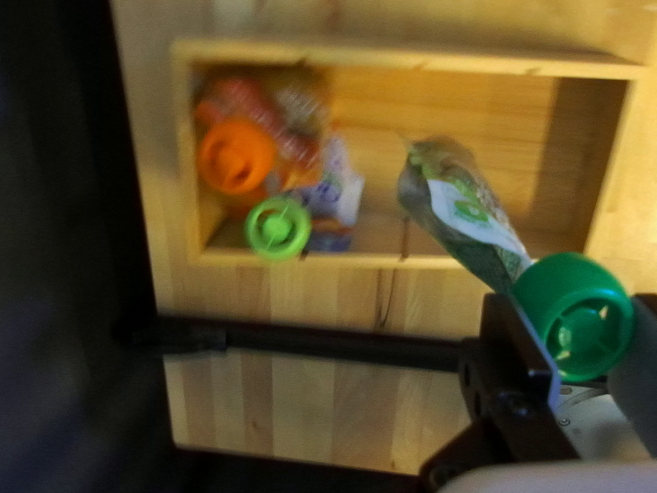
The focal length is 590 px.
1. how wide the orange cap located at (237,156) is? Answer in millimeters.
32 mm
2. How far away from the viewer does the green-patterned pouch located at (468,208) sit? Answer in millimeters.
192 mm
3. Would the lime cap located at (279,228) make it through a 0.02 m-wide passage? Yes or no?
no
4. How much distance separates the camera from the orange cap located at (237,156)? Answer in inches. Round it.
10 in
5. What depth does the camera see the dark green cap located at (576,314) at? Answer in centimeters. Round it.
15 cm
